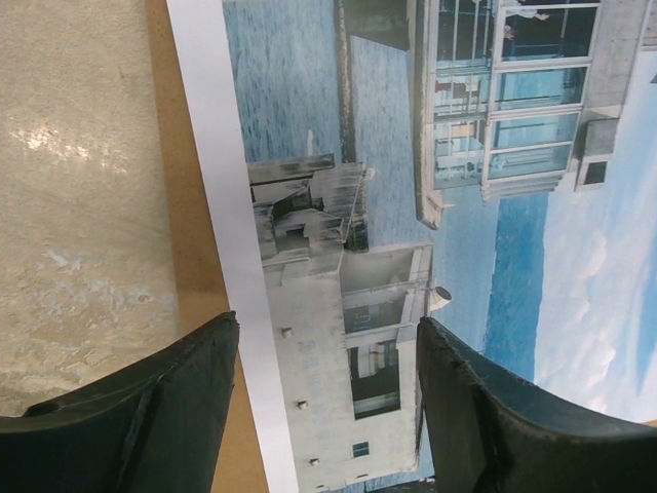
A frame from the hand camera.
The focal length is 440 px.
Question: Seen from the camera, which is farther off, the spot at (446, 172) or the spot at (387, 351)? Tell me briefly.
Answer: The spot at (387, 351), I'd say.

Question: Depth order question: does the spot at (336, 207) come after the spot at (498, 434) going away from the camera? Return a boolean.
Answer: true

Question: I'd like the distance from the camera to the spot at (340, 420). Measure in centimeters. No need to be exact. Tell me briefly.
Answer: Depth: 21 centimeters.

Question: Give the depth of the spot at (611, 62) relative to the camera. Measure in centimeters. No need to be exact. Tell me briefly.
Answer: It's roughly 16 centimeters from the lens.

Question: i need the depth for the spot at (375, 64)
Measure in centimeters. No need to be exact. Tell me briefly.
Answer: It's roughly 14 centimeters from the lens.

